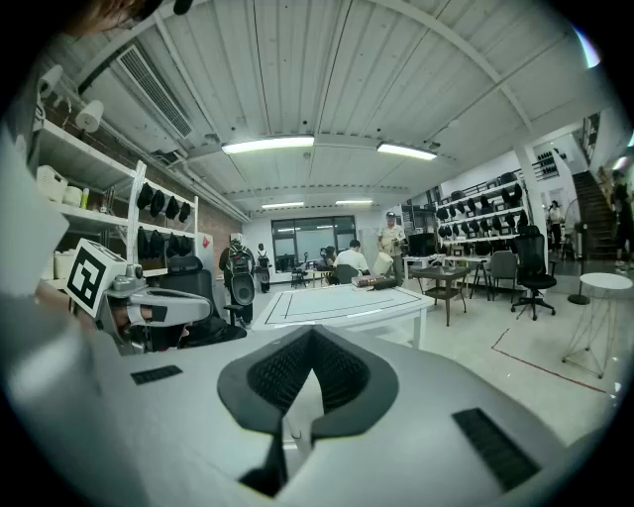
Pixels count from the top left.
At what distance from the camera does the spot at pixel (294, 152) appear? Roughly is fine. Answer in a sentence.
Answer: Measured from the camera, the spot at pixel (294, 152) is 245 cm away.
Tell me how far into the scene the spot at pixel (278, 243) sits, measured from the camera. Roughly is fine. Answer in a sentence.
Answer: The distance from the camera to the spot at pixel (278, 243) is 450 cm.
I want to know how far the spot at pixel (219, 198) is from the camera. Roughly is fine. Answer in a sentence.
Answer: The spot at pixel (219, 198) is at a depth of 294 cm.
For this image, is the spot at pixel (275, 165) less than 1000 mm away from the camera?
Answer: Nope.
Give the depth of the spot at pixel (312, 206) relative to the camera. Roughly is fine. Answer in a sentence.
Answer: Measured from the camera, the spot at pixel (312, 206) is 454 cm away.
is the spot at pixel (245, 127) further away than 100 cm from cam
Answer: Yep.
